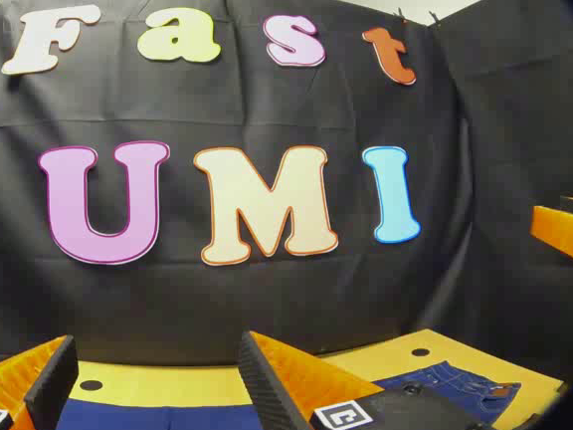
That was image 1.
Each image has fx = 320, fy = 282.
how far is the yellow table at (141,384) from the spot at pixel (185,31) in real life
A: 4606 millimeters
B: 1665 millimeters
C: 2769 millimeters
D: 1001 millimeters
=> D
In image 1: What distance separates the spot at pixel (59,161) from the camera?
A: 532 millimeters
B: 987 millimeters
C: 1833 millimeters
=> A
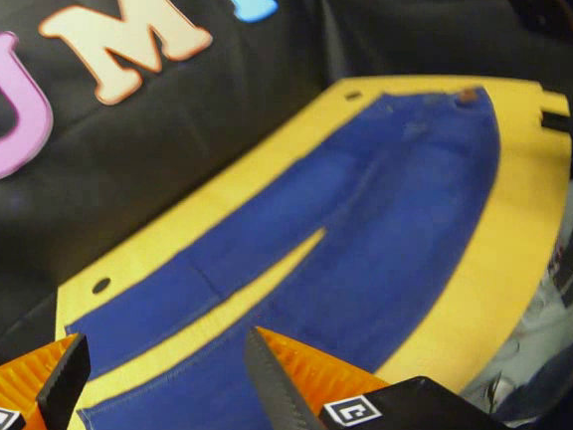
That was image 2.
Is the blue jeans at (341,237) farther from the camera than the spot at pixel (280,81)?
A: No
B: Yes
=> A
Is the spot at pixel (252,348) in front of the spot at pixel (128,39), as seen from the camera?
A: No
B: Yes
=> B
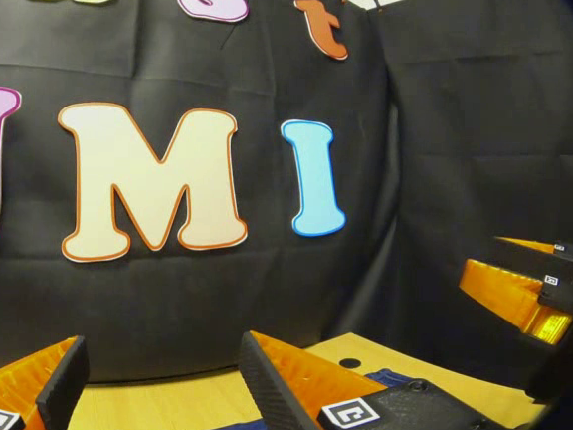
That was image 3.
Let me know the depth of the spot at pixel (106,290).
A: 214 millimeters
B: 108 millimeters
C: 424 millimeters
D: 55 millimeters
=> A
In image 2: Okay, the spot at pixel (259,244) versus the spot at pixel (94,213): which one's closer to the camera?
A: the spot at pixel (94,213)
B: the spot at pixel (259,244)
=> B
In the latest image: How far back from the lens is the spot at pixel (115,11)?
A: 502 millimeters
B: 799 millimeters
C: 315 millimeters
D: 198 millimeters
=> D
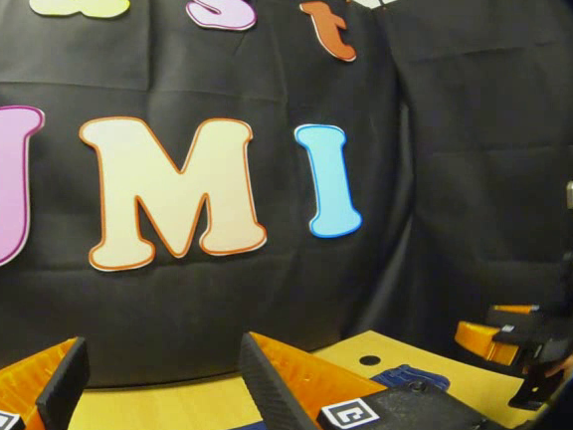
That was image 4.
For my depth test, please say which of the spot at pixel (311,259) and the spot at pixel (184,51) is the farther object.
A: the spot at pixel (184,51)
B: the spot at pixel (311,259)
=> B
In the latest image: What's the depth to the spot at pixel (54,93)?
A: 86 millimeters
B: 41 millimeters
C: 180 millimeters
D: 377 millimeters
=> C
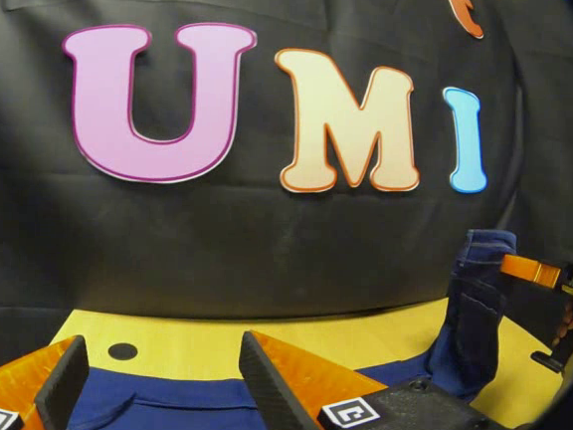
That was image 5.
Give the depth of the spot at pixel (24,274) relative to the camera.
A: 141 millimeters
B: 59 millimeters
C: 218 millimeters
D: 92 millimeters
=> C
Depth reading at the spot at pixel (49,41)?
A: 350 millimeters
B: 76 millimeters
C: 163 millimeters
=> C
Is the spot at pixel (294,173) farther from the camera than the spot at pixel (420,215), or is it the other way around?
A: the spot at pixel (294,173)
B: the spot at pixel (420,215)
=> B
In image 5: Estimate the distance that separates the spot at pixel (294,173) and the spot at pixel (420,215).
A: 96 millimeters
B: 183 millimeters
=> B
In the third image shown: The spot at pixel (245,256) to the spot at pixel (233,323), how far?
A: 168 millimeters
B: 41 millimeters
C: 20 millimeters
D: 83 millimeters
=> D
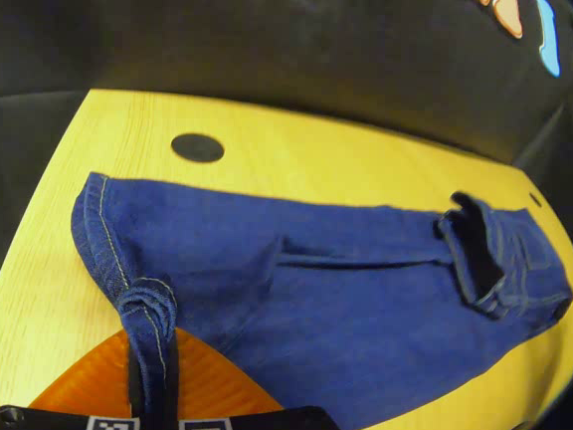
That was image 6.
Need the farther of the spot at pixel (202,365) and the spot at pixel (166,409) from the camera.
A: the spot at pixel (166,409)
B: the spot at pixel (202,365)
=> B
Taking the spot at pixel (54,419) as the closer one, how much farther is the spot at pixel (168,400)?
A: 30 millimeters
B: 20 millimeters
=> A
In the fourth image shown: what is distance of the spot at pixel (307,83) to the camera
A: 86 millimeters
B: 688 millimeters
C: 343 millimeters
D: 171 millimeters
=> C
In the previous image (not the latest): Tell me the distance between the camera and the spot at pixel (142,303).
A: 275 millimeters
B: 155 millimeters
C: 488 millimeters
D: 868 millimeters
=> A
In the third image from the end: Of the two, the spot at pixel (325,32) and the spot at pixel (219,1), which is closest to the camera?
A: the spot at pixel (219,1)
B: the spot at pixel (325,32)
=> A
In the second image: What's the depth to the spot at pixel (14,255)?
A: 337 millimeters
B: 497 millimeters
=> B
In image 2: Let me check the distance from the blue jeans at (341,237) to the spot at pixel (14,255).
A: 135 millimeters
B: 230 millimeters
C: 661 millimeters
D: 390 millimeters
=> C
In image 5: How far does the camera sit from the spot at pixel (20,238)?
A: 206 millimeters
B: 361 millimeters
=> A
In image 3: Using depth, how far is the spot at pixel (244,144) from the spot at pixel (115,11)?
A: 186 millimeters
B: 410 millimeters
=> A
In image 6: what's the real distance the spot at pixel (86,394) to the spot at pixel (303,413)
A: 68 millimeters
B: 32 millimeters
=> A
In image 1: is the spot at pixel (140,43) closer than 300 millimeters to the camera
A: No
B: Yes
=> A
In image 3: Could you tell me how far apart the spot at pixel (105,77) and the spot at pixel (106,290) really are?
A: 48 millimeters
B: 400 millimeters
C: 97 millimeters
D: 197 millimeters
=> D
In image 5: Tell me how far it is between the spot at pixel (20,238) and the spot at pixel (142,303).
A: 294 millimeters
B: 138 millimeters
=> B
